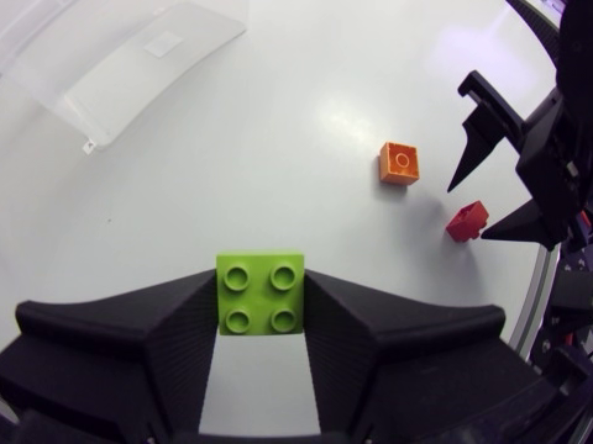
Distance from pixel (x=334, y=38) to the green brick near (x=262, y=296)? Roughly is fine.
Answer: Around 320 mm.
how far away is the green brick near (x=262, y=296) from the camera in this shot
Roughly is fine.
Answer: Around 101 mm.
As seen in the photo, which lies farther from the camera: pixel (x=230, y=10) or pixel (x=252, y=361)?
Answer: Pixel (x=230, y=10).
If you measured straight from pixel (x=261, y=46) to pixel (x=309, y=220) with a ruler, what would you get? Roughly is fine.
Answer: Around 210 mm.
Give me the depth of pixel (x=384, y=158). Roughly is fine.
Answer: Around 236 mm.
